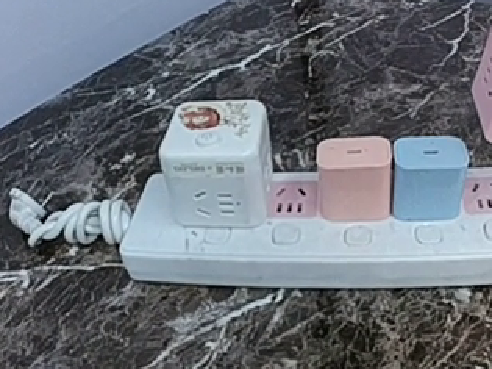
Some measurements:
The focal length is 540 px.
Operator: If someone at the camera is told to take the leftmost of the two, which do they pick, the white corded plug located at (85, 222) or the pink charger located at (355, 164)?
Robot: the white corded plug
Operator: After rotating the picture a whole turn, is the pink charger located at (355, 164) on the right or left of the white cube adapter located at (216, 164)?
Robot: right
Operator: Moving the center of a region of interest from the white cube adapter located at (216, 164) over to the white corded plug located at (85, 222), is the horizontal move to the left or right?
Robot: left
